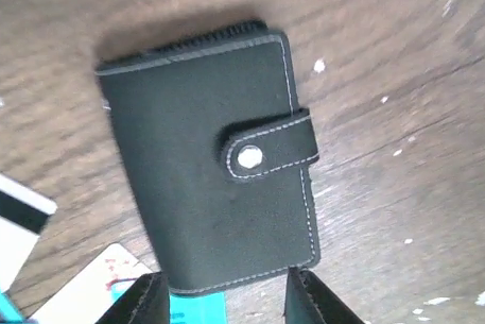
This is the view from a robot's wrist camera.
What advance is still needed to bring the fingertips level with the card holder at pixel column 213, row 130? Tell me briefly.
0.081 metres in the pointing direction.

The card holder at pixel column 213, row 130 — how much sideways and how much up or down to line up? Tell me briefly.
Adjust 0.006 metres left and 0.007 metres up.

